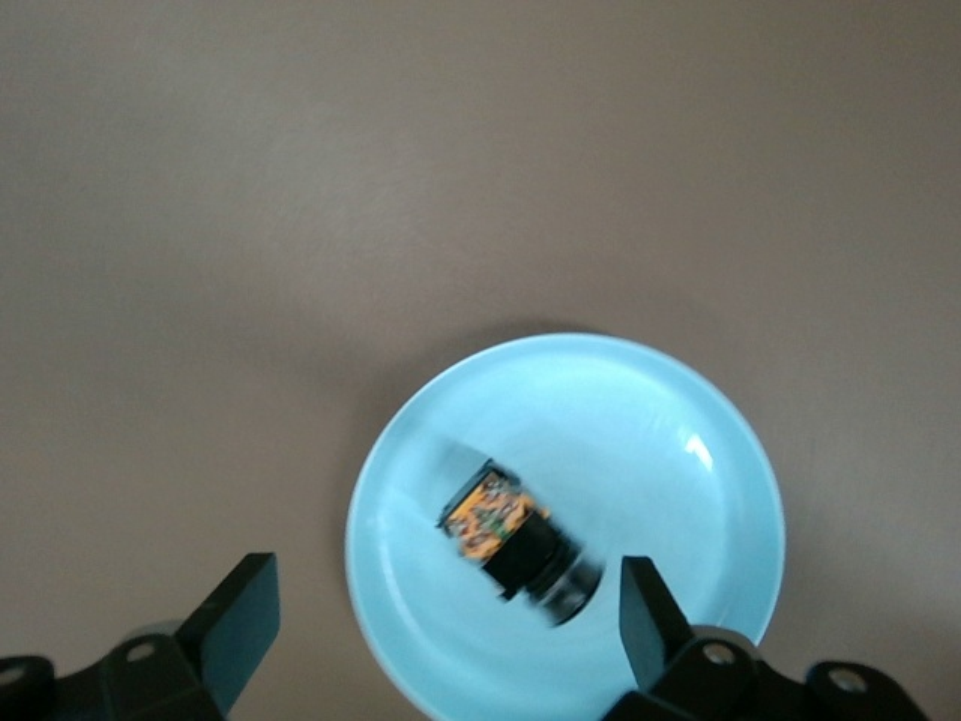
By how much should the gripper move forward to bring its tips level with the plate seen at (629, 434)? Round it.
Approx. 4 inches.

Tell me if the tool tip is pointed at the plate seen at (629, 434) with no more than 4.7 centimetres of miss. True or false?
False.

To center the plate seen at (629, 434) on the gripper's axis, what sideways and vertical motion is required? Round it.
Move the gripper 3 inches right and 1 inch up.

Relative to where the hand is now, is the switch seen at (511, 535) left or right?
Right!

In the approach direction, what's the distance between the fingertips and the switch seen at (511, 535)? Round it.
Close to 3 inches.

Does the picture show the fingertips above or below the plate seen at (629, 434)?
The fingertips appear below the plate seen at (629, 434) in the picture.

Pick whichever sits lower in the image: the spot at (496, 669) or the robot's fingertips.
In the image, the spot at (496, 669) appears lower than the robot's fingertips.

